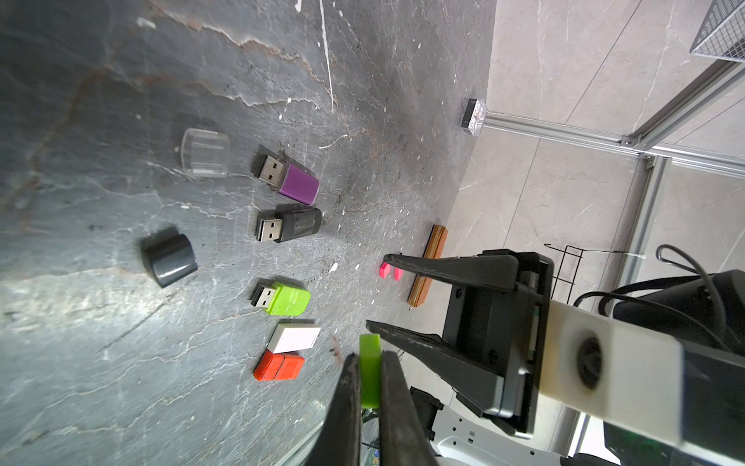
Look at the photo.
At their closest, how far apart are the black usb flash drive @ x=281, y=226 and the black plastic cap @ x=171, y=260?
3.5 centimetres.
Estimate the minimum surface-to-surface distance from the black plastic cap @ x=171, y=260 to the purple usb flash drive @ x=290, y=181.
4.1 centimetres.
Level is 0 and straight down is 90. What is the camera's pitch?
21°.
